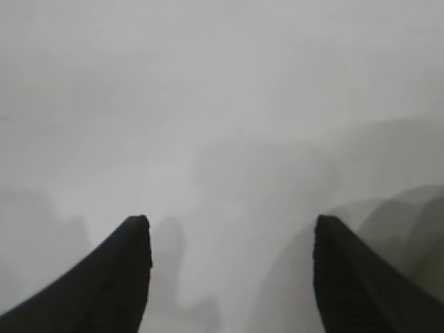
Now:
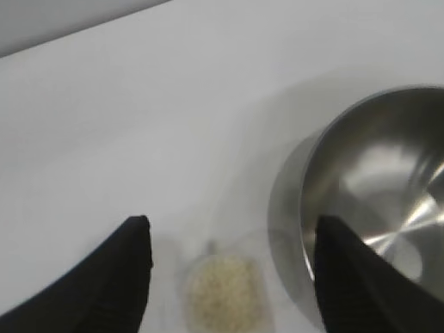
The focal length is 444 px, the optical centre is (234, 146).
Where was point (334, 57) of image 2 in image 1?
[320, 138]
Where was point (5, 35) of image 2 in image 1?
out of view
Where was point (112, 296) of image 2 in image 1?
on the gripper
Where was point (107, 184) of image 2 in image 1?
out of view
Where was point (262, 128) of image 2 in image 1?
[199, 224]
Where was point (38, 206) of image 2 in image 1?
out of view
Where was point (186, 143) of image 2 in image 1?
[63, 222]
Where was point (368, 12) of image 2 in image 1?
[372, 90]
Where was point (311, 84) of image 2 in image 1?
[283, 170]
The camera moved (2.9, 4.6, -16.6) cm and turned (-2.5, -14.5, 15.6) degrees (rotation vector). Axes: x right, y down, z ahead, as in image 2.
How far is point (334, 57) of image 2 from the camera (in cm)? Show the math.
Same point in image 1: (320, 138)
Lens distortion: small
Corrected for the turn = (320, 138) rotated by (2.5, 14.5, -15.6) degrees = (436, 76)
Shift in x = 436 - 334 = 102 px
Pixels from centre = 436 - 234 = 202 px
Depth = (focal length * move right - pixels from centre * move ahead) / shift = (444 * 2.9 - 202 * (-16.6)) / 102 = (1287.6 - (-3353.2)) / 102 = 4640.8 / 102 = 45.5 cm
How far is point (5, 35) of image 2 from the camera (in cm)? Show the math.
Same point in image 1: out of view, so can't triangulate
Depth ≈ 40.4 cm
